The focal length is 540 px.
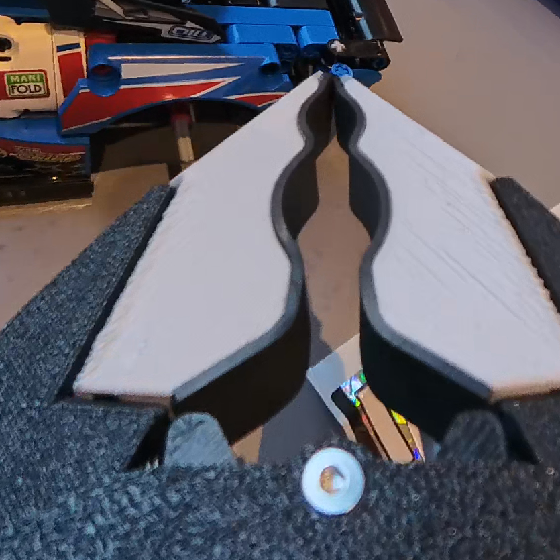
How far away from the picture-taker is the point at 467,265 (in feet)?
0.262

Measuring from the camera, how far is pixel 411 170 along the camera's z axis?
0.314 feet

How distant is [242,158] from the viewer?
101 mm

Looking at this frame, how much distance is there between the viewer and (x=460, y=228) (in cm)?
8.5

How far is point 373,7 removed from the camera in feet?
0.565

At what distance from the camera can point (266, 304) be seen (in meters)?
0.078

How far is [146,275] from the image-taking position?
0.083 meters
